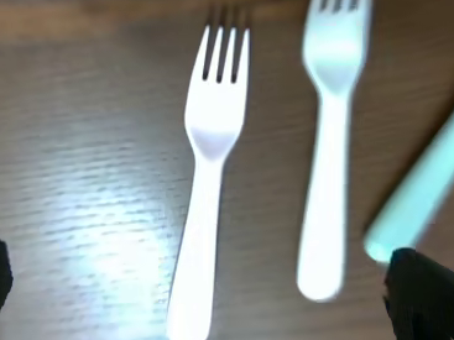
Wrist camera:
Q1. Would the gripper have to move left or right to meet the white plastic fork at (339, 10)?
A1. Easy: right.

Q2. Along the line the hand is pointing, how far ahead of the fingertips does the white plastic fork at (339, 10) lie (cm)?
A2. Estimated 9.9 cm.

